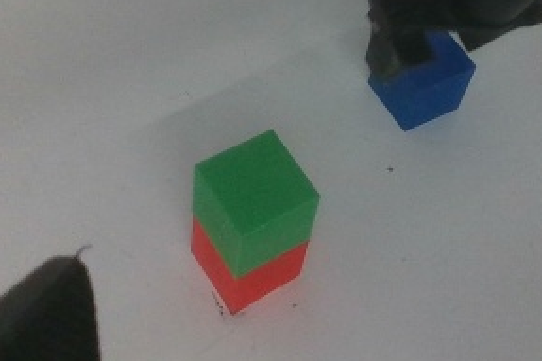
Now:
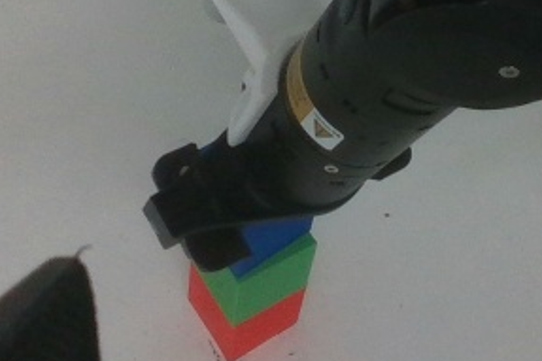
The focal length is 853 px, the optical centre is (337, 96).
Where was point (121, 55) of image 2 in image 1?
[123, 7]
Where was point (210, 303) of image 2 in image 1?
[213, 255]
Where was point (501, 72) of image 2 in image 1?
moved
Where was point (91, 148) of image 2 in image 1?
[93, 100]
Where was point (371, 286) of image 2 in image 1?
[374, 239]
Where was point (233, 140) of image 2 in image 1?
moved
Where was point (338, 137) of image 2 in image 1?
moved
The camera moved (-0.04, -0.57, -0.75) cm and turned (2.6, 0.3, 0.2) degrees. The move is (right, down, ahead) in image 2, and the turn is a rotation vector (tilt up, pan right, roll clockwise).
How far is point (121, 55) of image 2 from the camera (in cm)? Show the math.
Same point in image 1: (123, 7)
Lens distortion: small
Without the rotation = (123, 7) rotated by (-2.6, -0.3, -0.2) degrees = (119, 47)
Parallax in y = 47 - 55 = -8 px, too small to triangulate
Depth by eye: about 65.9 cm
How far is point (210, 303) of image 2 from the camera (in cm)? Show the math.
Same point in image 1: (213, 255)
Lens distortion: small
Without the rotation = (213, 255) rotated by (-2.6, -0.3, -0.2) degrees = (208, 296)
Parallax in y = 296 - 303 = -7 px, too small to triangulate
Depth by eye: about 49.9 cm
